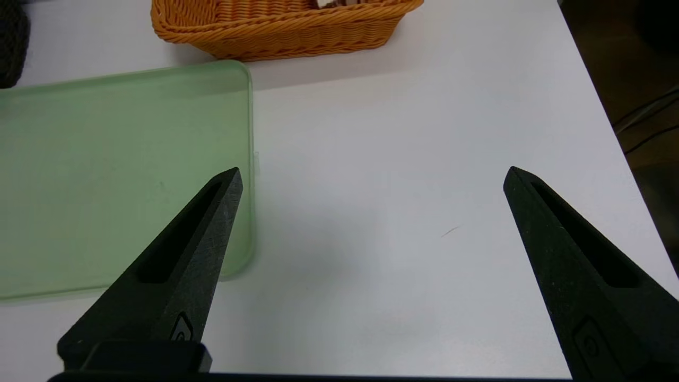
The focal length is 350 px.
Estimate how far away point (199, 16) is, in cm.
43.4
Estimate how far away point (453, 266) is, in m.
0.34
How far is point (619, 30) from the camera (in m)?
1.35
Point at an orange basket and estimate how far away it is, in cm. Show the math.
Pixel: (244, 29)
Opposite edges: (155, 30), (393, 30)
Size in pixels = 393 - 155 = 238 px
True size ~ 26.1 cm
Distance = focal length * true size / size in pixels = 350 * 26.1 / 238 = 38.4 cm
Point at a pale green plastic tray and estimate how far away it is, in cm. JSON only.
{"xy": [119, 141], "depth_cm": 41.2}
